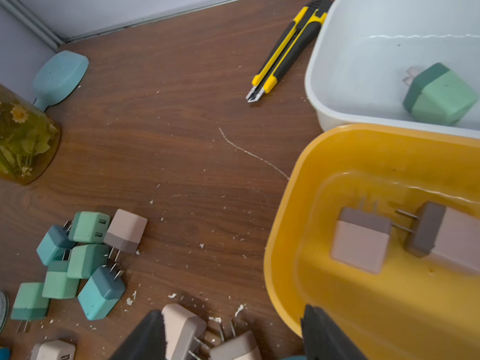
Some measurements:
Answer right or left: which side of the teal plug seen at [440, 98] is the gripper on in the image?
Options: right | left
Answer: left
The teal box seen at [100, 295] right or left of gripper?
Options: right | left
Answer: left
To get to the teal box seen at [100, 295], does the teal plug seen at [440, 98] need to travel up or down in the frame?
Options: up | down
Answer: down
